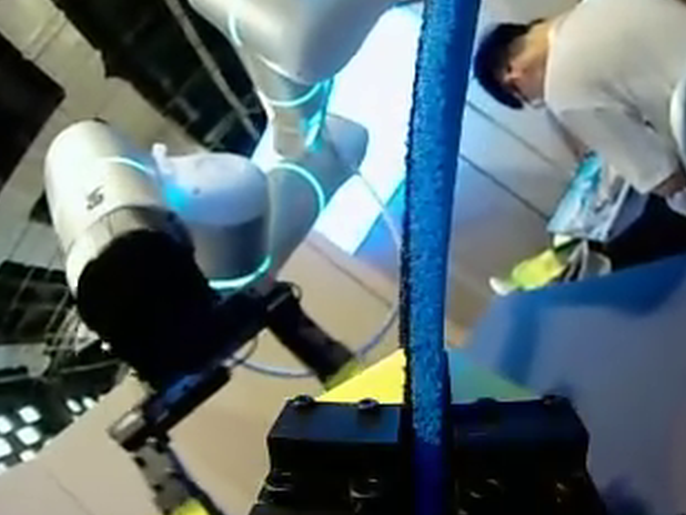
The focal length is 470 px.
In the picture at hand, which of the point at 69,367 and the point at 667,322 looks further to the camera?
the point at 69,367

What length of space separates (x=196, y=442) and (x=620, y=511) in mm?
2714

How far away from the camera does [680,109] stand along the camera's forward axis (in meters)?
0.598

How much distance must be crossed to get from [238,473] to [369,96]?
2194mm

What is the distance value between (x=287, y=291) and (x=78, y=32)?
4714 millimetres

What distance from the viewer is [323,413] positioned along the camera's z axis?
77mm

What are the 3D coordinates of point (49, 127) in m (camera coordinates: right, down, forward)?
(-3.069, -1.131, 4.015)

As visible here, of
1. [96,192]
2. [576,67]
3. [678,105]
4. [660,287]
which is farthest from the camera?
[576,67]

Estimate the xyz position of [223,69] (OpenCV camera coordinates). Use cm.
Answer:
(-149.1, -213.9, 514.2)

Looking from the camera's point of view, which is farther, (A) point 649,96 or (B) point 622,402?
(A) point 649,96

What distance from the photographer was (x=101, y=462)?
222.4 cm

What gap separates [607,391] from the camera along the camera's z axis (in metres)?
0.363

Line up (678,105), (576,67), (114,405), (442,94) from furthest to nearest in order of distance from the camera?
(114,405) → (576,67) → (678,105) → (442,94)

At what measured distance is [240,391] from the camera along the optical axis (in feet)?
8.182

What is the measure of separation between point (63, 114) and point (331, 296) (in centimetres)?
363.9

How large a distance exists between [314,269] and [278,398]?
73.8 centimetres

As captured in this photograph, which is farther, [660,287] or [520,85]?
[520,85]

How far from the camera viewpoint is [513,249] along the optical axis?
2.073 metres

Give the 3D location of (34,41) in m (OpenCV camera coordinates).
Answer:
(-2.971, -1.757, 3.321)

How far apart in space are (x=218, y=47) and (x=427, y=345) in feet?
18.027

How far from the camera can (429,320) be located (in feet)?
0.232

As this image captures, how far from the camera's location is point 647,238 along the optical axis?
1.015m

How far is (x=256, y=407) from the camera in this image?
2.486 meters
